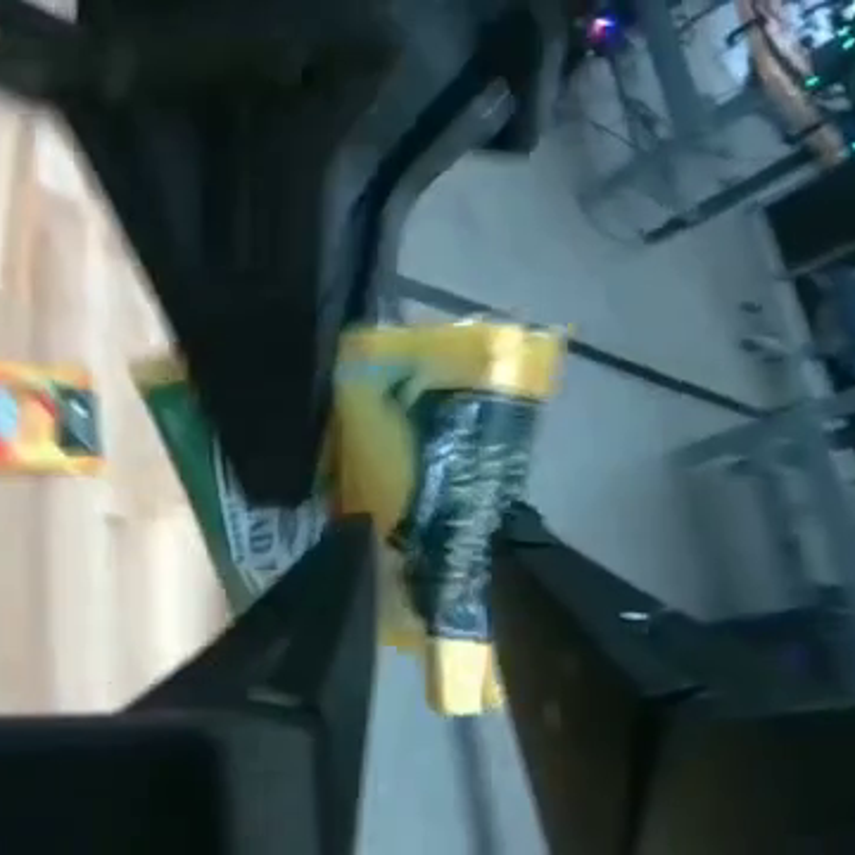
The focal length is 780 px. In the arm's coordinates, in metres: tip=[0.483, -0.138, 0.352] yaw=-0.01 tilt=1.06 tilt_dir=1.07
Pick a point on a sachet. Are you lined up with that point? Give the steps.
Sachet: at (445, 485)
Going straight down, the gripper lands at: (415, 565)
Error right in the image ≈ 0.001 m
Error up in the image ≈ 0.010 m
Image right, in the arm's axes = (cos(yaw), sin(yaw)) = (cos(-0.01), sin(-0.01)) = (1.000, -0.010)
Image up, in the arm's axes = (-sin(yaw), cos(yaw)) = (0.010, 1.000)
Move = error right · image right + error up · image up = 0.001 · (1.000, -0.010) + 0.010 · (0.010, 1.000) = (0.001, 0.010) m
Goal = tip + move = (0.483, -0.138) + (0.001, 0.010) = (0.484, -0.128) m
Distance to move = √(0.001² + 0.010²) = 0.010 m
Lined up (within 0.02 m)? 0.010 < 0.02, so yes
